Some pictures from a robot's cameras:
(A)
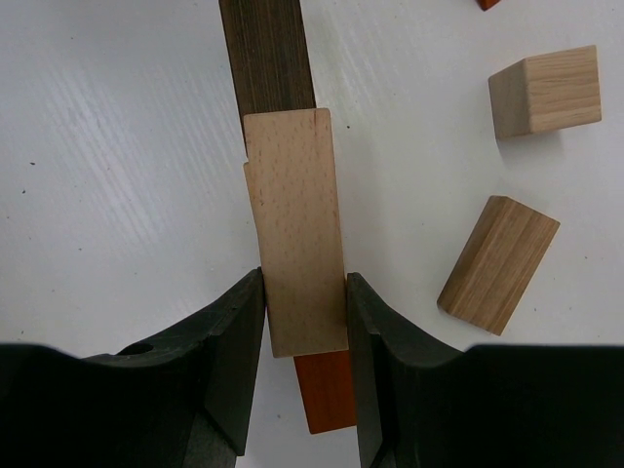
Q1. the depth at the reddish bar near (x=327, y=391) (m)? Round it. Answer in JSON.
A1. {"result_m": 0.16}

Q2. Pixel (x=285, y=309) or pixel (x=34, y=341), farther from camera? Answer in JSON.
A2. {"result": "pixel (x=34, y=341)"}

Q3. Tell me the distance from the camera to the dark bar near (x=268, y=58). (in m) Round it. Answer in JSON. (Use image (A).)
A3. {"result_m": 0.14}

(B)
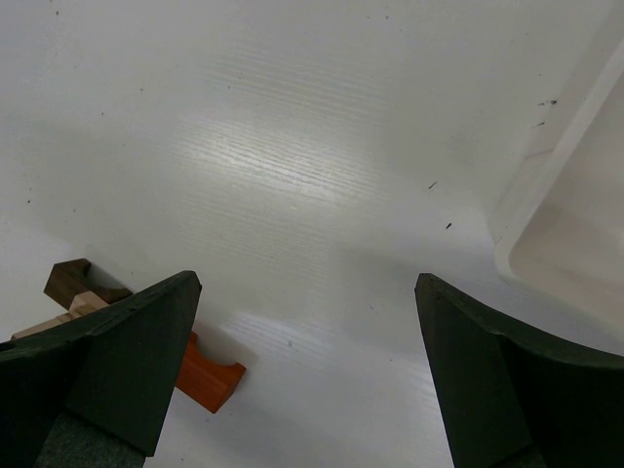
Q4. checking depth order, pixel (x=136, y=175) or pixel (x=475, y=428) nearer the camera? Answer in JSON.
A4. {"result": "pixel (x=475, y=428)"}

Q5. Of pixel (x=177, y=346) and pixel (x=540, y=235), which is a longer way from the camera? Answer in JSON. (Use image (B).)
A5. {"result": "pixel (x=540, y=235)"}

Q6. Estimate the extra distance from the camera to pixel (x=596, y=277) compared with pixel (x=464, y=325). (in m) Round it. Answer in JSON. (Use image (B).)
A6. {"result_m": 0.14}

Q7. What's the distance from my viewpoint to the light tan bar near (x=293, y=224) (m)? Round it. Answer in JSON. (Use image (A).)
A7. {"result_m": 0.14}

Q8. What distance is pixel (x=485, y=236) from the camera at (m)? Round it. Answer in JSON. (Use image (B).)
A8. {"result_m": 0.26}

